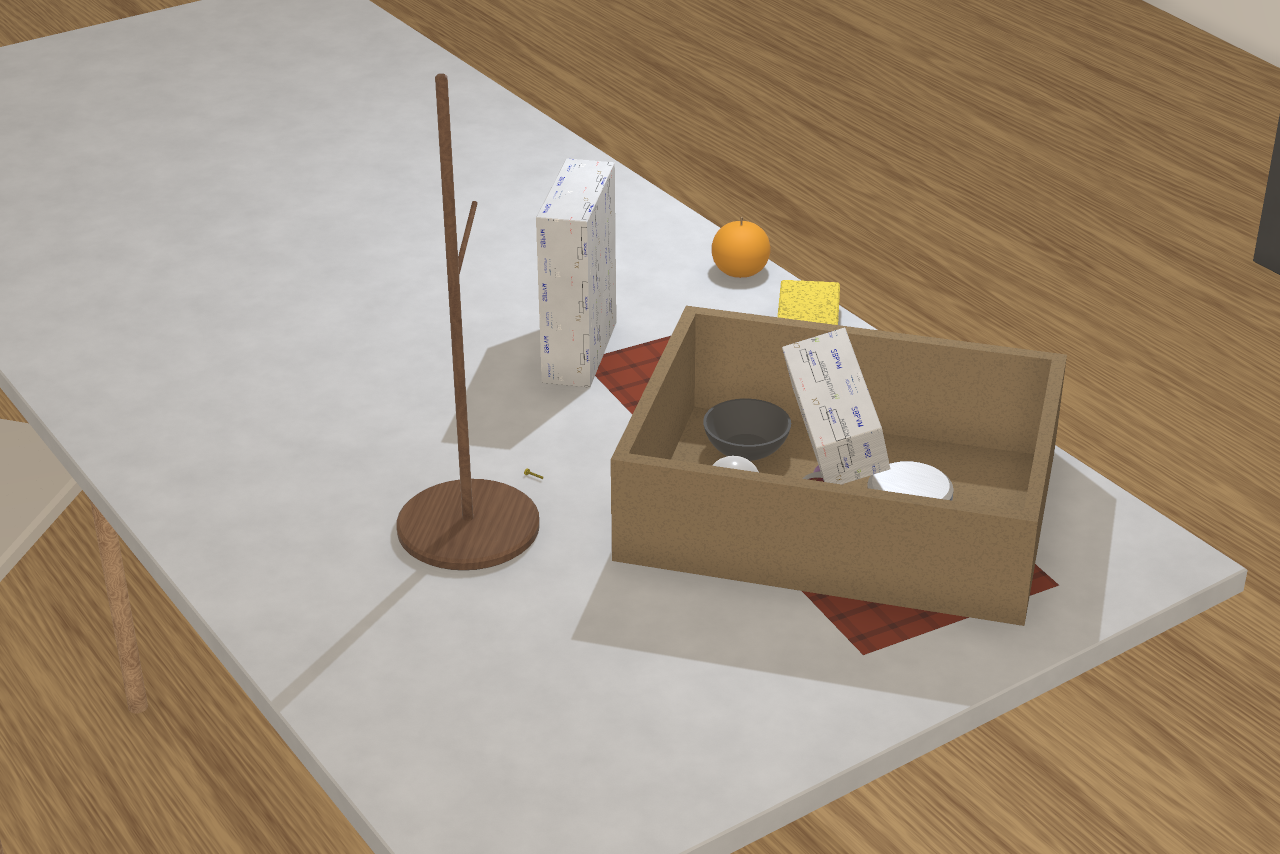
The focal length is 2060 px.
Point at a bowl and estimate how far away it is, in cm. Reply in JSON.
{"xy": [747, 428], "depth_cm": 218.6}
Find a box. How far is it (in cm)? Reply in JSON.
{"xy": [836, 407], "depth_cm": 198.5}
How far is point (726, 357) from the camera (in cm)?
219.1
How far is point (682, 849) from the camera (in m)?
1.68
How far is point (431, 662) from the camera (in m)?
1.88
